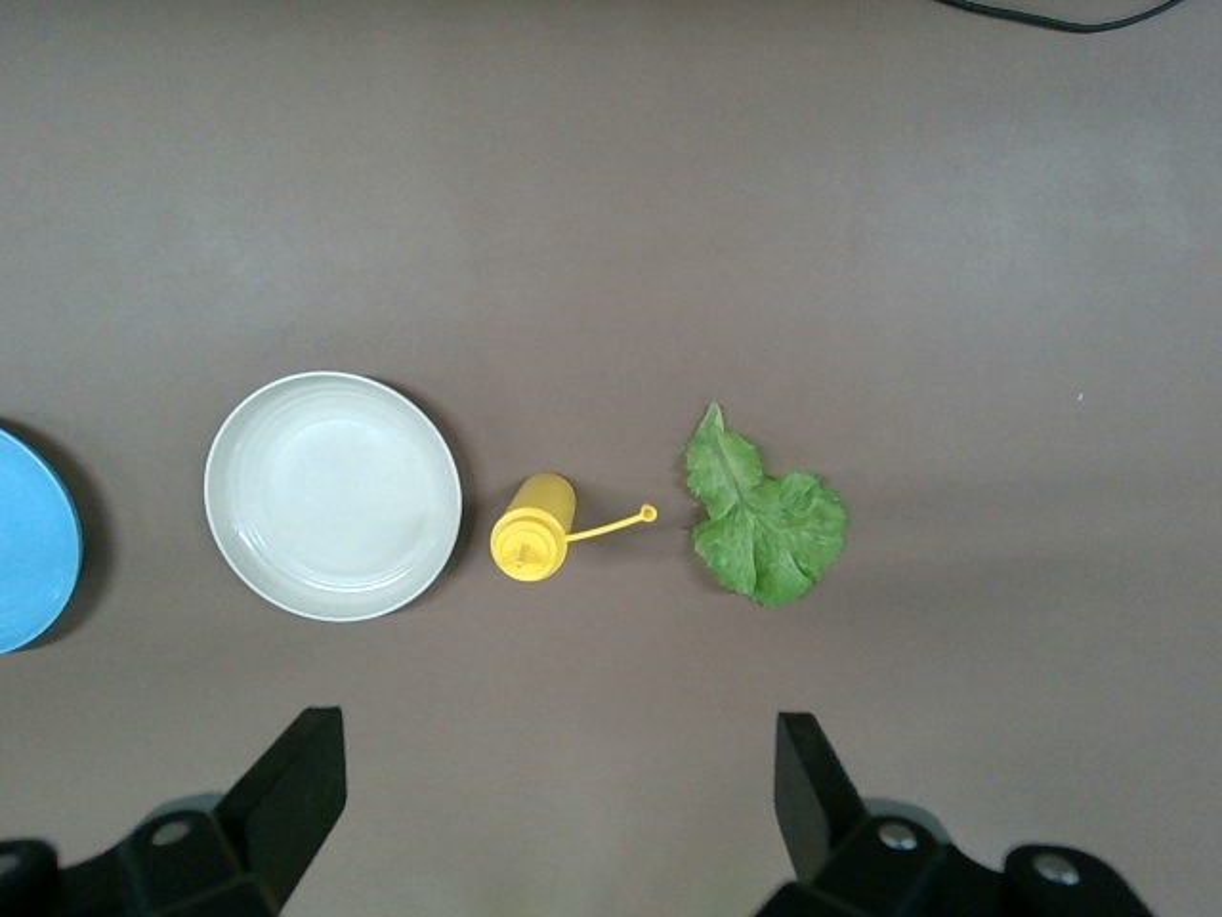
Which side of the yellow squeeze bottle at (531,535) is the midpoint between the leaf at (770,535) and the yellow squeeze bottle at (531,535), right or left?
Right
If this photo were printed on thin paper and held up to a light, would the leaf at (770,535) look to the right or left of the yellow squeeze bottle at (531,535) when seen from the front?
Right
Is the plate at (333,491) lost if only the right half of the frame is kept?
Yes
